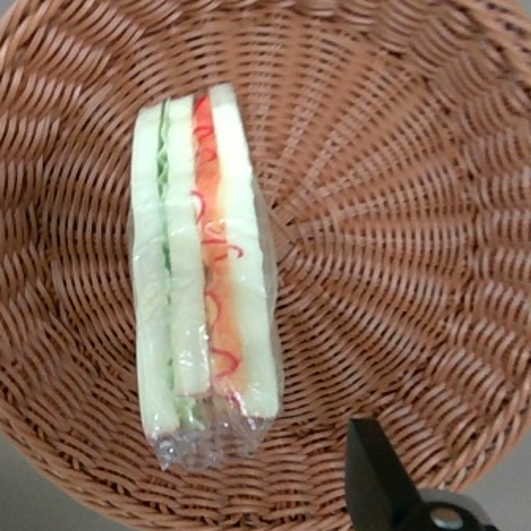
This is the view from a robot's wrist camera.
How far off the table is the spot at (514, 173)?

3.5 centimetres

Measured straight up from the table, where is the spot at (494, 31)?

6.0 centimetres

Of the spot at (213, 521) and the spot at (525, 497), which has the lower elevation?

the spot at (525, 497)

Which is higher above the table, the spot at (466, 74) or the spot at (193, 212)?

the spot at (193, 212)

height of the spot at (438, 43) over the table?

3.5 centimetres

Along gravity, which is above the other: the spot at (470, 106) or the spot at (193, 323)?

the spot at (193, 323)

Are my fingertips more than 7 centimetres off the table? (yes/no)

yes

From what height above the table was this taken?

31.7 centimetres

